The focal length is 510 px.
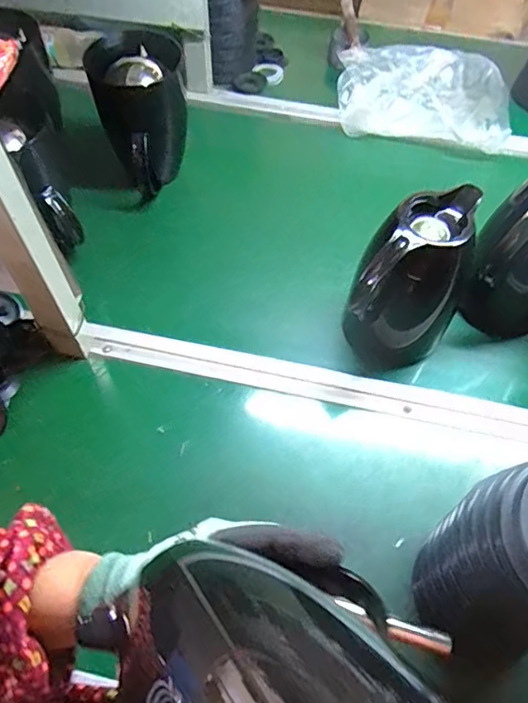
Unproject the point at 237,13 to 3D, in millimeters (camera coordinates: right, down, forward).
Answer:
(-47, -605, 909)

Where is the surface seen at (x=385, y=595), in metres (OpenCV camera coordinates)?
(0.124, 0.249, 0.519)

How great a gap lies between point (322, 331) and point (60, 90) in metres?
0.733

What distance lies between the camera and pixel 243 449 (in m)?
0.590

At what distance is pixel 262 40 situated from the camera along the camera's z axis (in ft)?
3.387

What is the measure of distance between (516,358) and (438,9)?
119.5 centimetres

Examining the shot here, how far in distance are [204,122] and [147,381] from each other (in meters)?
0.579

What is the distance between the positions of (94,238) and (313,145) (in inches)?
18.24

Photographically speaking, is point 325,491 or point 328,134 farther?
point 328,134

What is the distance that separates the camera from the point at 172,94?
27.66 inches

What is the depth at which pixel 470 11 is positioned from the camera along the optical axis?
138.2 centimetres

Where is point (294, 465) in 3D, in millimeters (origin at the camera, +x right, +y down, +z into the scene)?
(35, 131, 583)

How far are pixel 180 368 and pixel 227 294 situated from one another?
13.8 centimetres

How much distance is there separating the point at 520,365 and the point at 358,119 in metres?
0.495

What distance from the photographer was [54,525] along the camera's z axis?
38.7 centimetres

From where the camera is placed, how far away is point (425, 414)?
614mm

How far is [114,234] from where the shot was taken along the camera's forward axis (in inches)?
28.93

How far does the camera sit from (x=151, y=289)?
0.705m

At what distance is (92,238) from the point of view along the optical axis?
72.0cm

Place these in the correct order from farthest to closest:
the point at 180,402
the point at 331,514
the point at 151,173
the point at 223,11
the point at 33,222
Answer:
the point at 223,11 > the point at 151,173 > the point at 180,402 > the point at 331,514 > the point at 33,222

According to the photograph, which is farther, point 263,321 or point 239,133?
point 239,133

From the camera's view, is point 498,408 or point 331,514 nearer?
point 331,514

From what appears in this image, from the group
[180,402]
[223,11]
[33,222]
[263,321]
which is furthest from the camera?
[223,11]
